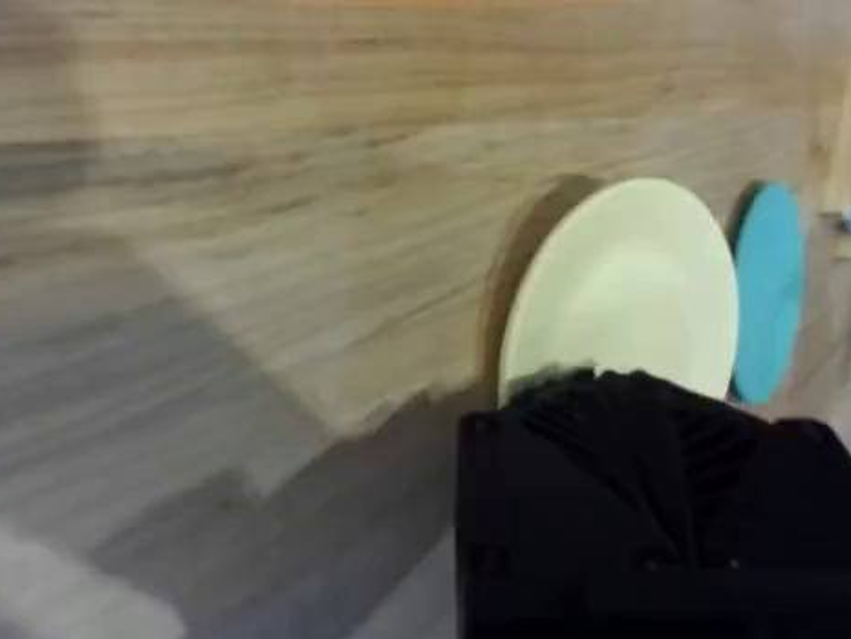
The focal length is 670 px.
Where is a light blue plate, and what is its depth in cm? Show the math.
Pixel: (769, 246)
Endpoints: (766, 400), (772, 184)
Size in pixels = sqrt((772 - 766)**2 + (400 - 184)**2) = 216 px
Real size ~ 11.5 cm
Distance = focal length * real size / size in pixels = 670 * 11.5 / 216 = 35.7 cm
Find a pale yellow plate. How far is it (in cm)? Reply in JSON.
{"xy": [626, 299], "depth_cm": 21.2}
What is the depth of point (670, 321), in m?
0.22
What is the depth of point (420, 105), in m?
0.16
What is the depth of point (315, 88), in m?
0.14
